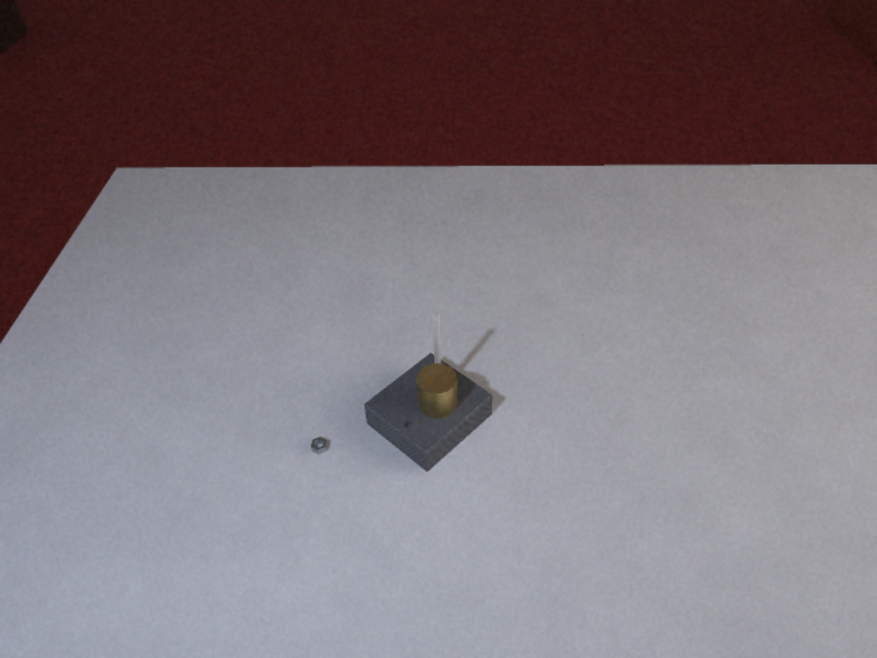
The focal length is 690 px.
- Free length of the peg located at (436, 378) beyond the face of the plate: 0.025 meters
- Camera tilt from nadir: 46°
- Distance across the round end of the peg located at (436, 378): 0.025 meters
